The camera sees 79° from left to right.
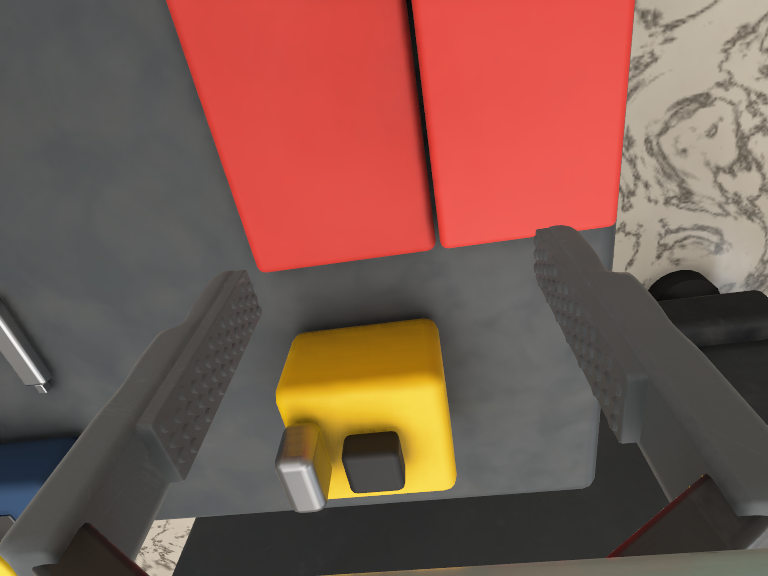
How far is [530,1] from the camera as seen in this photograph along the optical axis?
182mm

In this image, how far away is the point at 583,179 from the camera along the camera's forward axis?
216mm

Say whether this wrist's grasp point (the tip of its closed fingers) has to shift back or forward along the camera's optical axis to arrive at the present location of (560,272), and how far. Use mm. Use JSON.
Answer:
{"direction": "back", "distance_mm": 28}

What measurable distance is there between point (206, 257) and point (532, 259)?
0.607ft

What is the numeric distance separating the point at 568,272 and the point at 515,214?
128mm

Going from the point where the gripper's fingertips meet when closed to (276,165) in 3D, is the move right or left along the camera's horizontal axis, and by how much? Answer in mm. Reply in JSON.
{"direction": "left", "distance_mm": 54}

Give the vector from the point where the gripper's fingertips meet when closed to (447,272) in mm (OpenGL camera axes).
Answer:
(35, 5, -133)

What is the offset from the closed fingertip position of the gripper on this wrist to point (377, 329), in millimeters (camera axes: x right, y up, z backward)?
(-6, -29, -141)

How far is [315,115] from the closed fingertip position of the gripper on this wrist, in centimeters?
11.5

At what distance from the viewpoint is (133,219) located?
25.8cm

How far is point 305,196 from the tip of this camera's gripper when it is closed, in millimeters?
117

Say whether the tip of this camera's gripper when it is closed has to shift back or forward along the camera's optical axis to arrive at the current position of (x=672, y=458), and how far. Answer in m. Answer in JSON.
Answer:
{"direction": "back", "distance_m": 0.065}

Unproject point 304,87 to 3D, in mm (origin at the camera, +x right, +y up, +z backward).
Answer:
(-36, 90, -210)

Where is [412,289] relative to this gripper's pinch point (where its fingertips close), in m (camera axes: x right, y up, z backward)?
(0.015, -0.005, -0.140)

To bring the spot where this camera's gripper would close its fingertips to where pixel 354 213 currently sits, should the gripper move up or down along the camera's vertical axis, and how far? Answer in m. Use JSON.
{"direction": "up", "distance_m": 0.034}

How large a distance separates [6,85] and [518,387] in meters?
0.327

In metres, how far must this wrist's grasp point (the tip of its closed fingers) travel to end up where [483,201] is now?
0.106

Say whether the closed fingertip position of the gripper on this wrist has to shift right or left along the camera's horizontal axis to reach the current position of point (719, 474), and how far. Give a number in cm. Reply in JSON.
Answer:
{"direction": "right", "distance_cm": 4.0}

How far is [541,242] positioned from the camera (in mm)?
121

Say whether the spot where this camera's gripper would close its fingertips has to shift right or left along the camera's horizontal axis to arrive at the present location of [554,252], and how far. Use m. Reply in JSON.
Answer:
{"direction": "right", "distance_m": 0.039}
